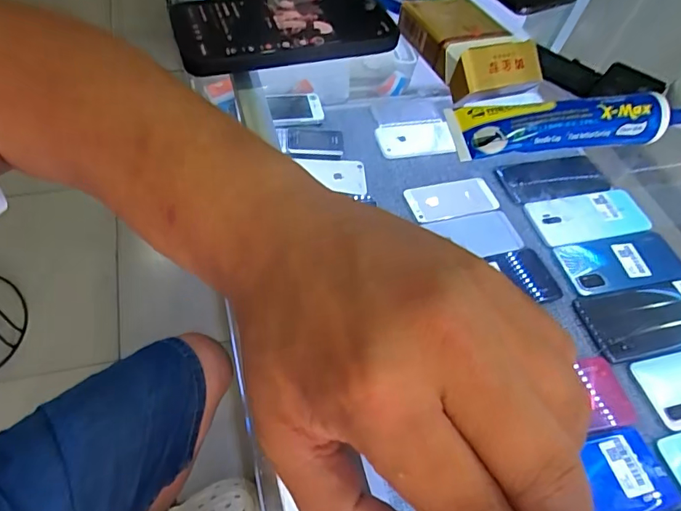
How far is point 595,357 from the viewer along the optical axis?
0.533 metres

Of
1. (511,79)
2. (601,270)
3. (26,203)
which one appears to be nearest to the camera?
(511,79)

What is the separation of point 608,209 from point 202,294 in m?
0.905

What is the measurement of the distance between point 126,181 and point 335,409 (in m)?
0.147

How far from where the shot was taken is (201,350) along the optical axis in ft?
2.138

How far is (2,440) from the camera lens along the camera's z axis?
0.498 metres

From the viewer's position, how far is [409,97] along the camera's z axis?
0.778 m

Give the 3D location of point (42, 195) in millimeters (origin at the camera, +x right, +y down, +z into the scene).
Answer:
(-858, -173, 1324)

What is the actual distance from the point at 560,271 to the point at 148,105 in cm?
53.6

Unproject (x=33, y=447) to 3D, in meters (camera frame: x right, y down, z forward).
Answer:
(-0.331, 0.206, 0.486)

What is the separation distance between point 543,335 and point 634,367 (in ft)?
1.529

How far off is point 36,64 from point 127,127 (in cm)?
7.6

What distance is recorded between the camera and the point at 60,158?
225mm

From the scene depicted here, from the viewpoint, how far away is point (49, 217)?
4.401 feet

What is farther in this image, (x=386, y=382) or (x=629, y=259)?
(x=629, y=259)

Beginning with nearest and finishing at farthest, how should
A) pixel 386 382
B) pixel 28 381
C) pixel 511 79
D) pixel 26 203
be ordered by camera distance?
pixel 386 382 → pixel 511 79 → pixel 28 381 → pixel 26 203

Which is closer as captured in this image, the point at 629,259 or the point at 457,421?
the point at 457,421

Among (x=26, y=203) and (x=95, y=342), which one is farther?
(x=26, y=203)

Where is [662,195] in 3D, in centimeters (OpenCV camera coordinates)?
(44.7, -8.2, 69.4)

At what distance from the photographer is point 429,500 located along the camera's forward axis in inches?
4.95

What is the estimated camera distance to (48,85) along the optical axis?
233 mm

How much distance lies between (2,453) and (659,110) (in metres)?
0.648

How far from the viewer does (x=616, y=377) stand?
52.5 centimetres
